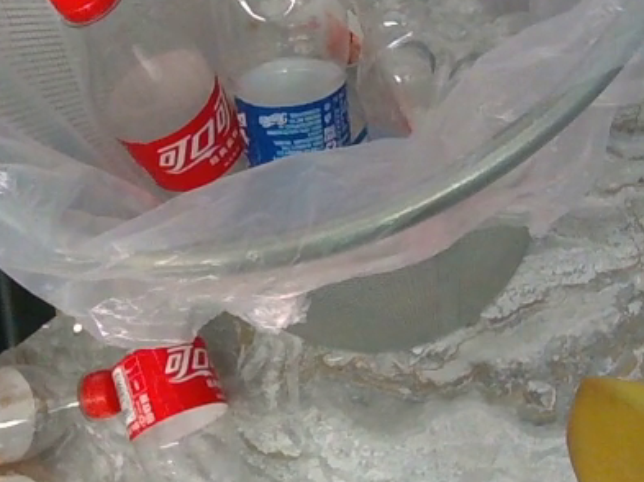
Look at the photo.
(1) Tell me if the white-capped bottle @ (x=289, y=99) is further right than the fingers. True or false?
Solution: True.
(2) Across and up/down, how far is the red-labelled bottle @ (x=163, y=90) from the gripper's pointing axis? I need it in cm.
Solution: 4.1 cm to the left and 2.2 cm down.
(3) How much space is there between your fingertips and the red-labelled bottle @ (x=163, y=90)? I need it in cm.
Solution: 22.6 cm.
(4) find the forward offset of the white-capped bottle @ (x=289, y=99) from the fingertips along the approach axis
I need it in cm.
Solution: 21.5 cm.
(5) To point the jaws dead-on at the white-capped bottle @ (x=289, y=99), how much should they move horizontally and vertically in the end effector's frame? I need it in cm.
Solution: 1.8 cm to the right and 2.4 cm down.
